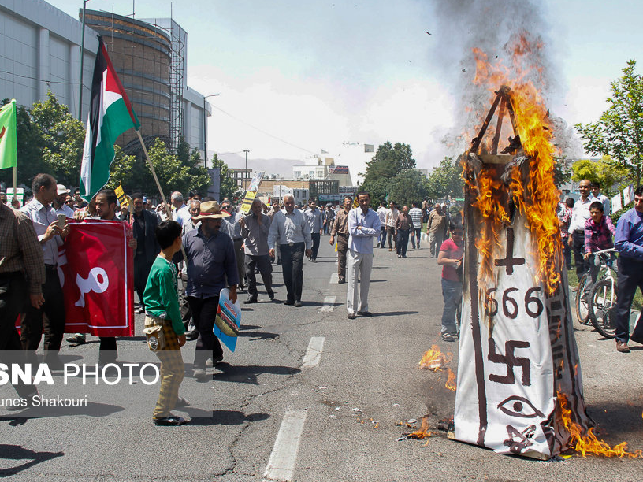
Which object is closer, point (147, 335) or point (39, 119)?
point (147, 335)

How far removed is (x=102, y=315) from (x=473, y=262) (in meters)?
3.94

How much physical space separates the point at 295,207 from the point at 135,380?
246 inches

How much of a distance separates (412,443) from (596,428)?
140 centimetres

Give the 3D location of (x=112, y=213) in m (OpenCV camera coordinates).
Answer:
(-2.53, -0.34, 7.59)

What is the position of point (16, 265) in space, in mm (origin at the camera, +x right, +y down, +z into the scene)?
(-2436, 198, 5030)

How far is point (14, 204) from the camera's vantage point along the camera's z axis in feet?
28.9

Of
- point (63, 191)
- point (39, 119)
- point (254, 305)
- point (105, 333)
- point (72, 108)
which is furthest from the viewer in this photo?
point (72, 108)

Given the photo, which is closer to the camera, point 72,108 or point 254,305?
point 254,305

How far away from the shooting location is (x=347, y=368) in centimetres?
647

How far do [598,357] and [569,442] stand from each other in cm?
302

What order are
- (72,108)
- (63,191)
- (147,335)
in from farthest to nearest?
(72,108) > (63,191) > (147,335)

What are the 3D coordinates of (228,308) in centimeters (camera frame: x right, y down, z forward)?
(-91, 66, 613)

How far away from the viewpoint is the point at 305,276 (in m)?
15.6

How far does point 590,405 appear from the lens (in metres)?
5.20

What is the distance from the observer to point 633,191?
1352 centimetres

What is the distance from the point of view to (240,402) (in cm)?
541

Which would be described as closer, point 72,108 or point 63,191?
point 63,191

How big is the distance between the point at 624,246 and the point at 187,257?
4.89 meters

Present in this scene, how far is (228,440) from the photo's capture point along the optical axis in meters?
4.50

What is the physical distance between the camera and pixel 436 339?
26.0 feet

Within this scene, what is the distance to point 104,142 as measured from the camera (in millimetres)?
8047

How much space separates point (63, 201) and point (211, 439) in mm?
5132
